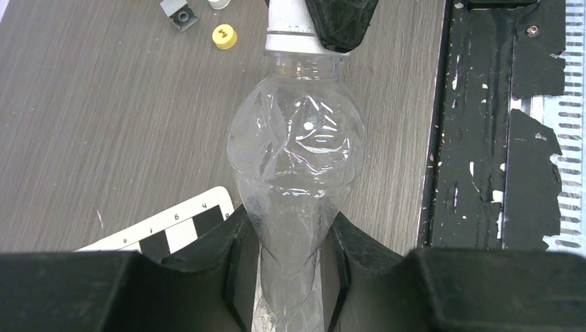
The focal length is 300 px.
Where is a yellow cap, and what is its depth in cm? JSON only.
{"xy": [224, 36], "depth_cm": 38.5}
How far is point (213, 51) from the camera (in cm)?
39.4
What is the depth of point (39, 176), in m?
0.413
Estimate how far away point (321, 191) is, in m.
0.100
